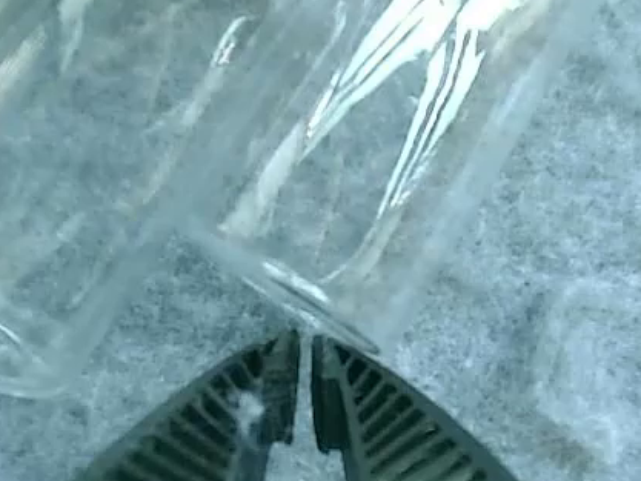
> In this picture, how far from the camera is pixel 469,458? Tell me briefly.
The camera sees pixel 469,458 at a depth of 9.4 cm.
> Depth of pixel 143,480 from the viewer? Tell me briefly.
The depth of pixel 143,480 is 9.0 cm.
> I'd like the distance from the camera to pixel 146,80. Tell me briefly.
The z-distance from the camera to pixel 146,80 is 13.9 cm.
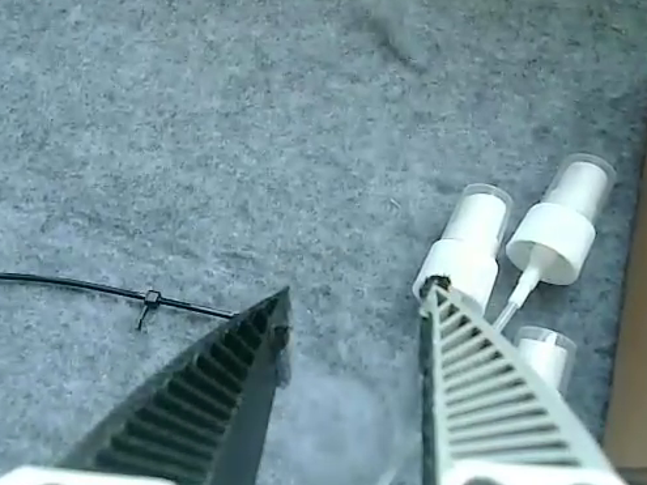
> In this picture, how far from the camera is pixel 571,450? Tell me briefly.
The camera sees pixel 571,450 at a depth of 8.4 cm.
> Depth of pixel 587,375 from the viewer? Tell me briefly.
The depth of pixel 587,375 is 18.9 cm.
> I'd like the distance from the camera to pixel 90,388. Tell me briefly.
The z-distance from the camera to pixel 90,388 is 18.2 cm.
